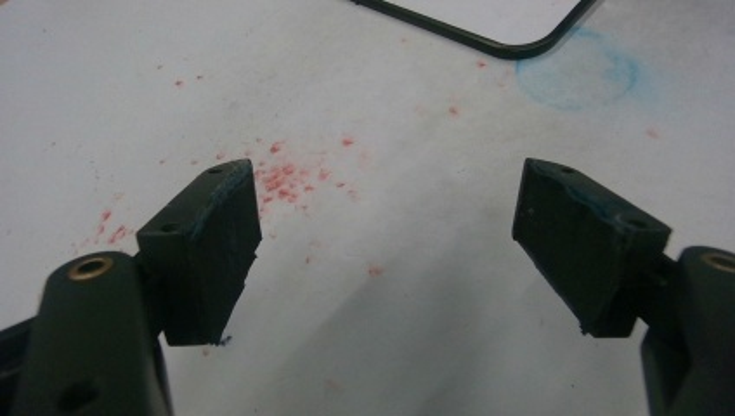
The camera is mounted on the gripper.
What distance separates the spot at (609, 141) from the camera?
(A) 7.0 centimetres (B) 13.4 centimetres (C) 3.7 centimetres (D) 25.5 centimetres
B
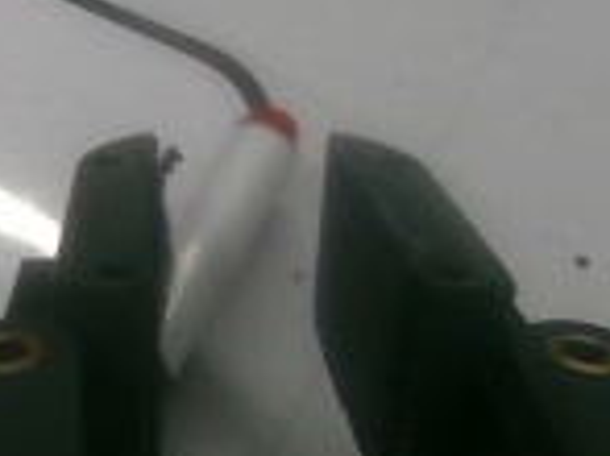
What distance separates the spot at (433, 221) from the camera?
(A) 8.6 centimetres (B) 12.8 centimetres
A
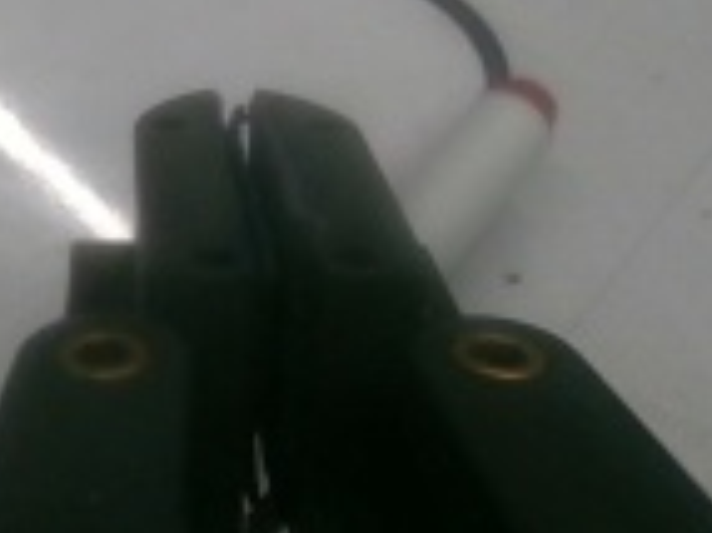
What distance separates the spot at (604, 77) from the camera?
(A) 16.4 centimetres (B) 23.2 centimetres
A
